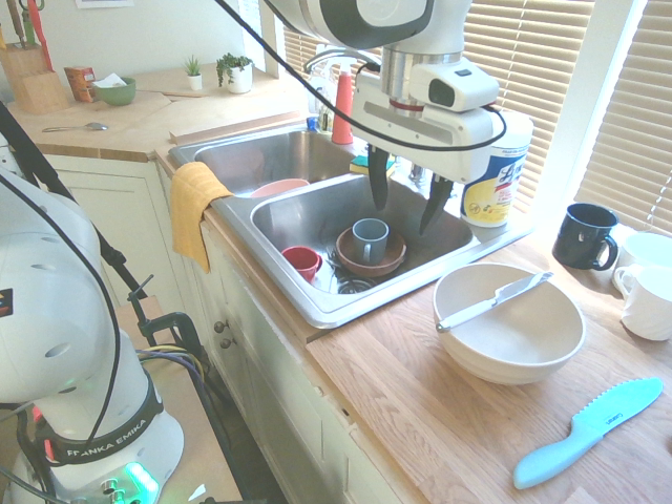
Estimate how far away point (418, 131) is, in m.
0.459
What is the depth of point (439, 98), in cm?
40.4
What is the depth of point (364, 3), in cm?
33.4
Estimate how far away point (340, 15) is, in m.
0.338
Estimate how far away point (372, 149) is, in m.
0.540
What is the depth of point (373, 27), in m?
0.346
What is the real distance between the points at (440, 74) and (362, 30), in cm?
9.4
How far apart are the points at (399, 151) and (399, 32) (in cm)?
15.1
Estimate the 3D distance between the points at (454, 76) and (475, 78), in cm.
2.2
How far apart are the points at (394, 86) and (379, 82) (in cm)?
6.6
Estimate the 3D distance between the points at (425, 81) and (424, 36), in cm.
4.0
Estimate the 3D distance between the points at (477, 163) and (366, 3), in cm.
18.2
